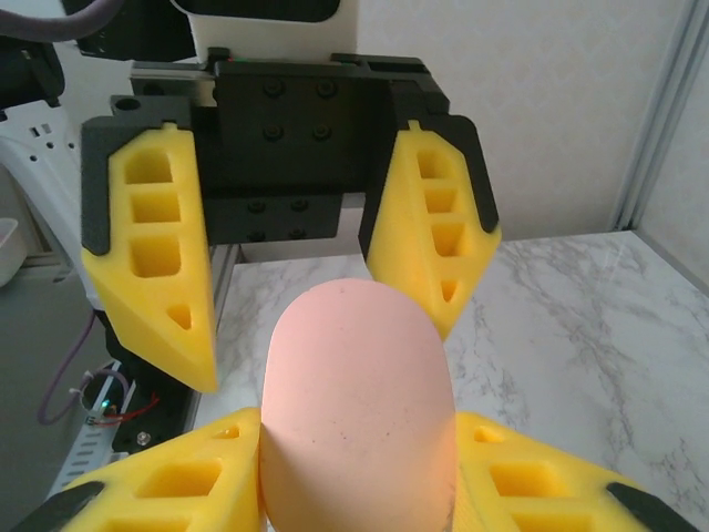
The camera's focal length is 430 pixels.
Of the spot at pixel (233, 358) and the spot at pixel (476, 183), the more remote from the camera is the spot at pixel (233, 358).
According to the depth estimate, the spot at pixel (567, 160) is 75 cm from the camera.
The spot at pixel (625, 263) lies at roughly 69 cm from the camera.
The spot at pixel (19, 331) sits 63 cm from the camera.
